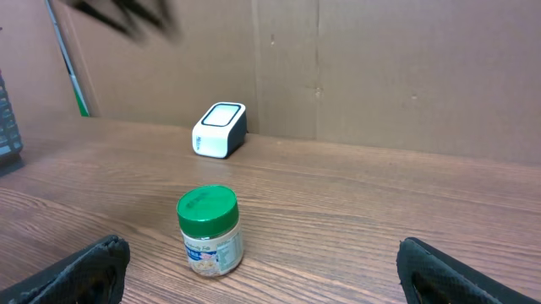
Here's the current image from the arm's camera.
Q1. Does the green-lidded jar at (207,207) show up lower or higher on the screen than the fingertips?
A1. Higher.

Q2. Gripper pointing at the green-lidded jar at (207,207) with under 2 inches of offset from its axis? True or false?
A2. False.

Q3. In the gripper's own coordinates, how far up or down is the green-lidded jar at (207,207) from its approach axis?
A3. 4.2 inches down.

